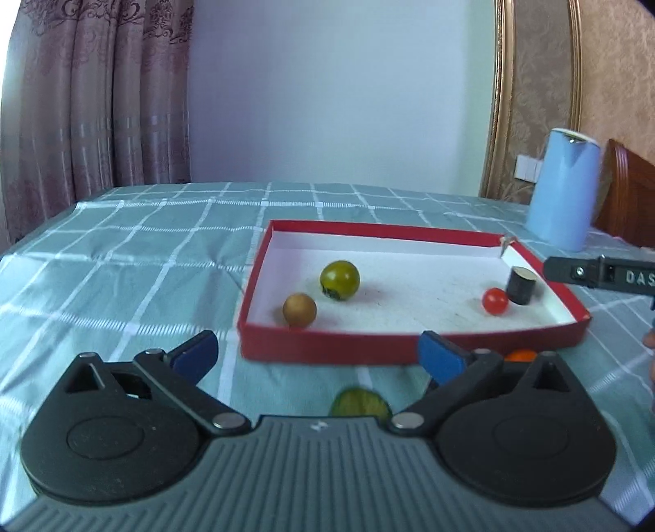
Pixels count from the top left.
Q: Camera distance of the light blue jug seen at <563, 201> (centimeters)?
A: 44.7 centimeters
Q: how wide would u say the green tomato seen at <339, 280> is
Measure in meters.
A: 0.035 meters
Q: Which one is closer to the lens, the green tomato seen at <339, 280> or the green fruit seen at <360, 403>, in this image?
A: The green fruit
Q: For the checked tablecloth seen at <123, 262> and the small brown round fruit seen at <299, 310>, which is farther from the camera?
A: The checked tablecloth
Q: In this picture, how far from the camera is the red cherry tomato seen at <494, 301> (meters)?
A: 0.257 meters
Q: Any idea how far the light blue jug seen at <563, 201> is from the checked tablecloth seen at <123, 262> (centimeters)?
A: 72.8 centimeters
